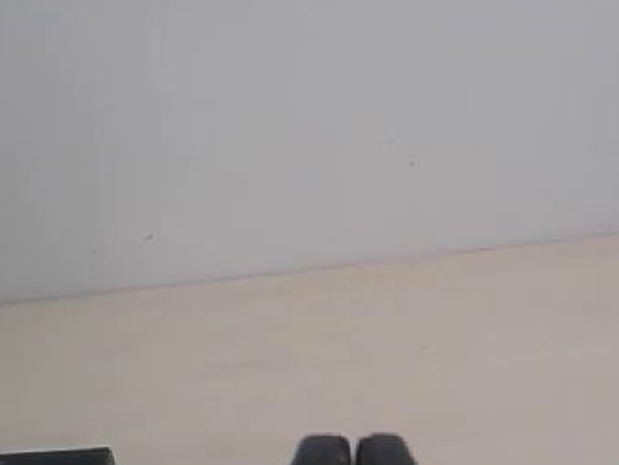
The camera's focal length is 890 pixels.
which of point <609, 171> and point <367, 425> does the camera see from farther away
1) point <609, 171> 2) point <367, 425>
1

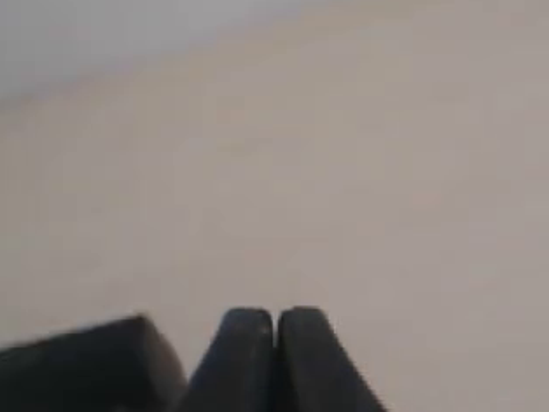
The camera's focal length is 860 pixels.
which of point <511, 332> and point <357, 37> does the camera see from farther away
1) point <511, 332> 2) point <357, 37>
2

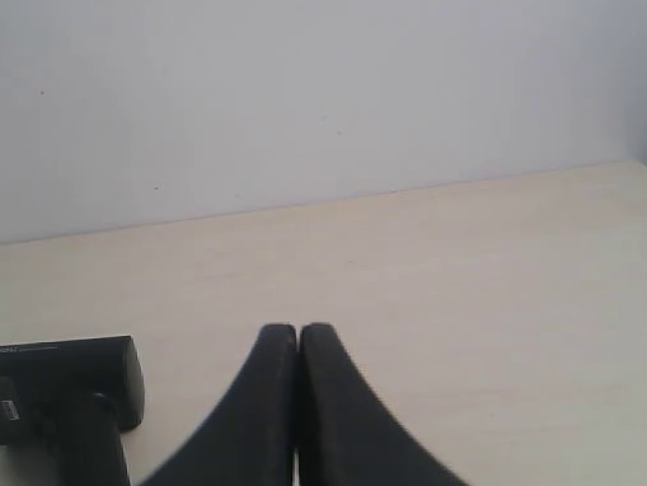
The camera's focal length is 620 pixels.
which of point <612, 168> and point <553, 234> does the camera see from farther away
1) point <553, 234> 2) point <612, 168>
2

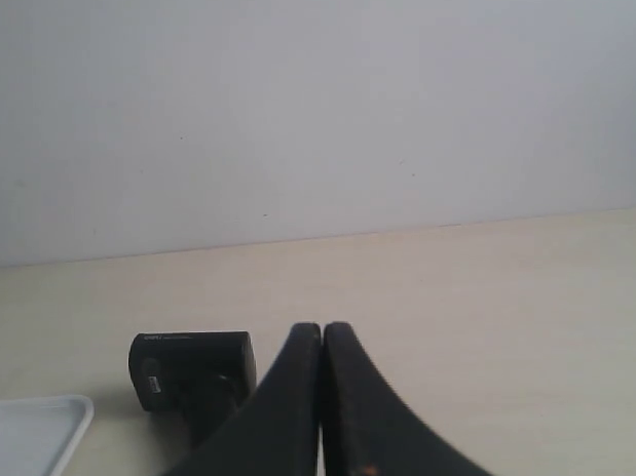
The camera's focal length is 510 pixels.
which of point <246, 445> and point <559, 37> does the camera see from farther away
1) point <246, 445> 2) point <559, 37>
2

